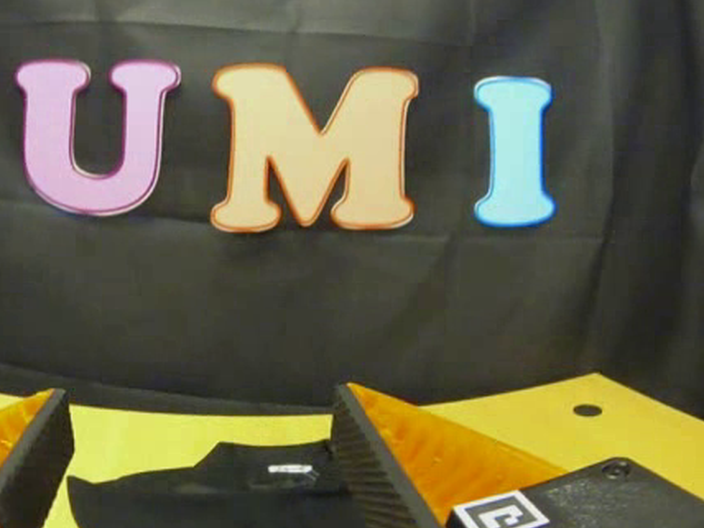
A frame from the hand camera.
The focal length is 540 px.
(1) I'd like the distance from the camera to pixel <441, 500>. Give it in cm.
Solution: Roughly 10.0 cm.
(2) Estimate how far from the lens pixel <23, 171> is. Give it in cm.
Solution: Roughly 73.4 cm.
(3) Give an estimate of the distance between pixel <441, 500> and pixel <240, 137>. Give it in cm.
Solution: Roughly 76.2 cm.
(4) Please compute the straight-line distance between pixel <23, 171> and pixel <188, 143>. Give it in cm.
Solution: Roughly 29.6 cm.
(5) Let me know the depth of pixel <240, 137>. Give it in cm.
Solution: Roughly 78.1 cm.
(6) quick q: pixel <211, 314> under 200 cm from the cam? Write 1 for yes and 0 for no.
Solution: 1
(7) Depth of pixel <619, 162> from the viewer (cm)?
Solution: Roughly 84.9 cm.
